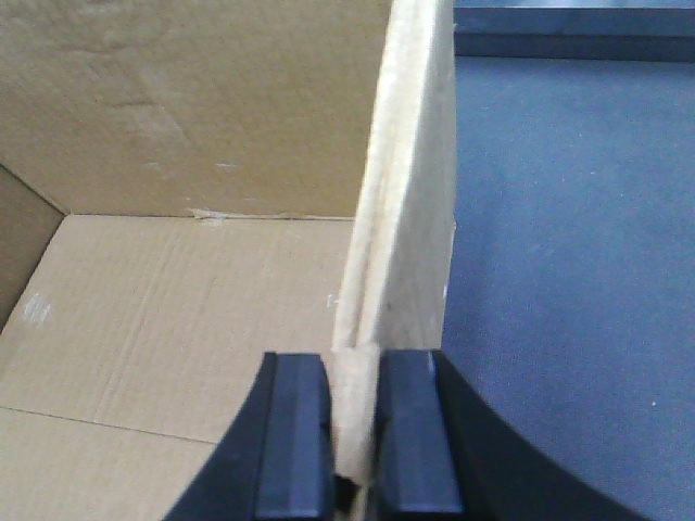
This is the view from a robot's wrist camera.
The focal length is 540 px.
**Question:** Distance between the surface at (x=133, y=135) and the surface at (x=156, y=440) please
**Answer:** about 0.17 m

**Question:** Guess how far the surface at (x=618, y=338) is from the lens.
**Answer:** about 0.50 m

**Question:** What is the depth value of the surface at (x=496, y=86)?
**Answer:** about 0.72 m

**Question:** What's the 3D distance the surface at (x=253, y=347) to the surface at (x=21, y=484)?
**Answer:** about 0.15 m

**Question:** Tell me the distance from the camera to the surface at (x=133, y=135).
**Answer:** about 0.31 m

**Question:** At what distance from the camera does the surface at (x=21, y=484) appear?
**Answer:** about 0.31 m

